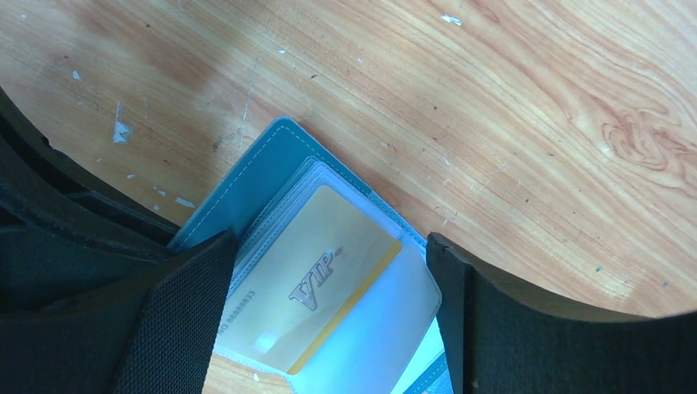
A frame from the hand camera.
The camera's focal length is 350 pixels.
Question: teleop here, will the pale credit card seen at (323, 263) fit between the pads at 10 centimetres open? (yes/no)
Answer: Yes

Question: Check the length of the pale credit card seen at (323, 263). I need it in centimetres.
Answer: Roughly 8.0 centimetres

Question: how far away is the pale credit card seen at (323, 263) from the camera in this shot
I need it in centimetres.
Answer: Roughly 15.8 centimetres

